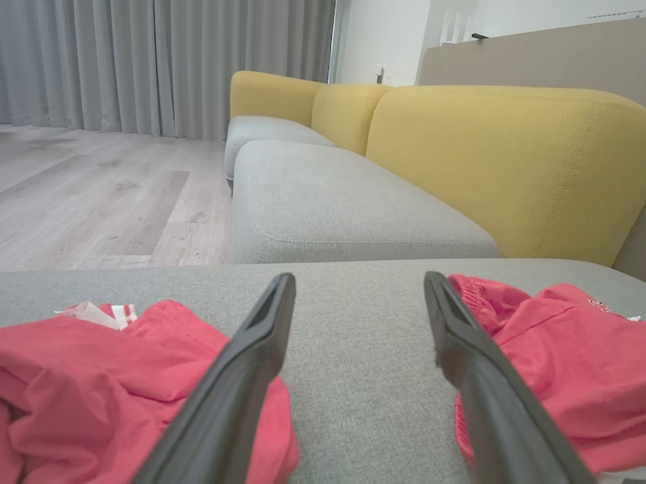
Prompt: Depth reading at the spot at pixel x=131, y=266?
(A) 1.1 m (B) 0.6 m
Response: A

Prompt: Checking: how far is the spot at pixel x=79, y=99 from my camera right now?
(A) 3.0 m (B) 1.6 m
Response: A

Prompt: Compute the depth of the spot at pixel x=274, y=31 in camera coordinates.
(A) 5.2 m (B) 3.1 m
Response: B

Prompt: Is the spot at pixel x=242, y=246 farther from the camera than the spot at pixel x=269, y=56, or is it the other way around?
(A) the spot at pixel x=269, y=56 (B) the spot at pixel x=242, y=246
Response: A

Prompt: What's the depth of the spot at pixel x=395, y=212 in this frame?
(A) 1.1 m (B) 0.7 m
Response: B

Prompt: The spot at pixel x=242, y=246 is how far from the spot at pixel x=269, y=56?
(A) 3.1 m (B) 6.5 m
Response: A

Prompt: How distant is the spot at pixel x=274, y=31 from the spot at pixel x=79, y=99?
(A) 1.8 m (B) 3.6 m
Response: A

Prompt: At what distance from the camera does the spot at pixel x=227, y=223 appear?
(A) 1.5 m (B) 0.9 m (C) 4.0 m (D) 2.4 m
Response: A

